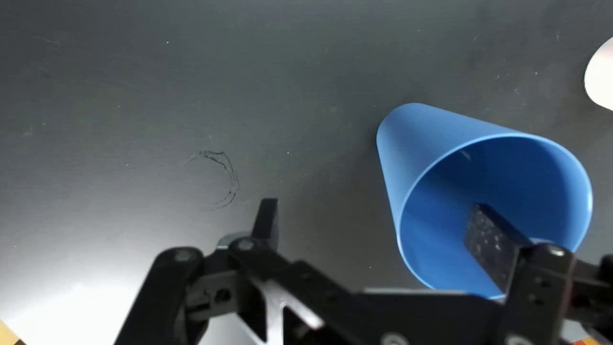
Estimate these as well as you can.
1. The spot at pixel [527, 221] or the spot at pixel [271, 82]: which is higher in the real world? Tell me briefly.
It's the spot at pixel [527, 221].
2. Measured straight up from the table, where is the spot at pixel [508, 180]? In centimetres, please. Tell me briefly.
It's 9.4 centimeters up.
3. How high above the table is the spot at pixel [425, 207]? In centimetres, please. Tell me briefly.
Its height is 6.1 centimeters.
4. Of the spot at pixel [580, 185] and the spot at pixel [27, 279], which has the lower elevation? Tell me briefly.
The spot at pixel [27, 279] is lower.
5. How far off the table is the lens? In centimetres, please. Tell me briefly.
It's 29.8 centimeters up.
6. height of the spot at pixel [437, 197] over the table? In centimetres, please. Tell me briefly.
It's 4.9 centimeters up.
